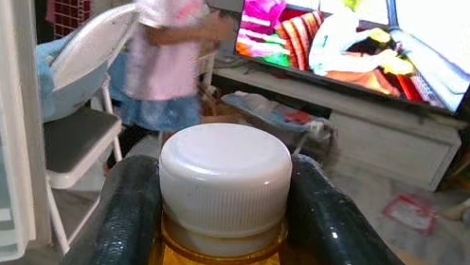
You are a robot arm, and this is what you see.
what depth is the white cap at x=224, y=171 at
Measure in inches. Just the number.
2.9
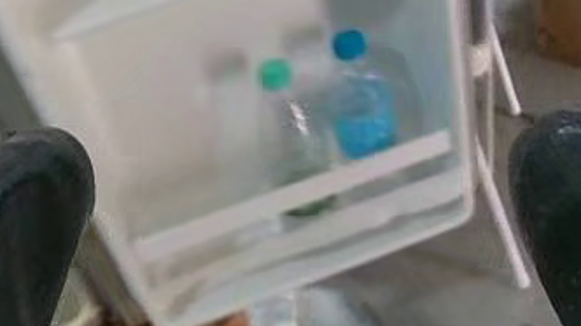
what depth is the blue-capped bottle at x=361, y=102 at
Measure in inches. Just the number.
26.7
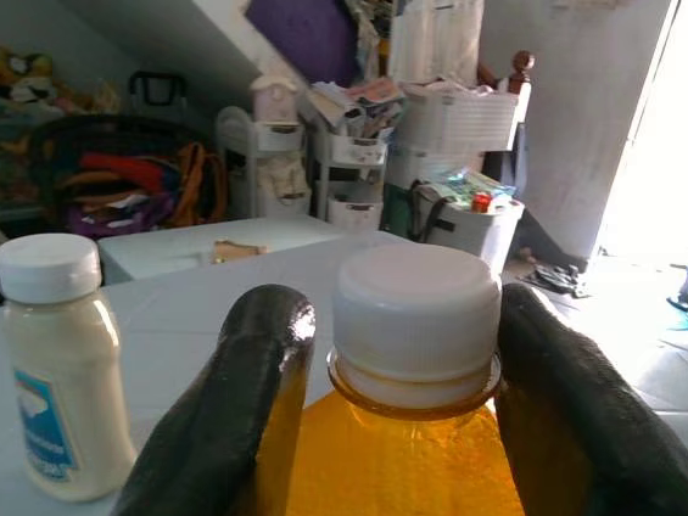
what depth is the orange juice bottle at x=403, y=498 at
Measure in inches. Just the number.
3.5
